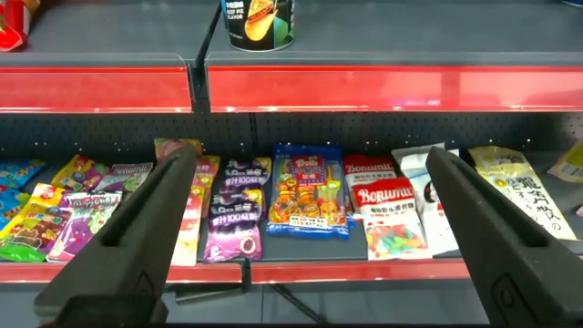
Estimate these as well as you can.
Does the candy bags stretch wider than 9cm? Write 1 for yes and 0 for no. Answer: 1
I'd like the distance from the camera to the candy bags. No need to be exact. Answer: It's 63cm away.
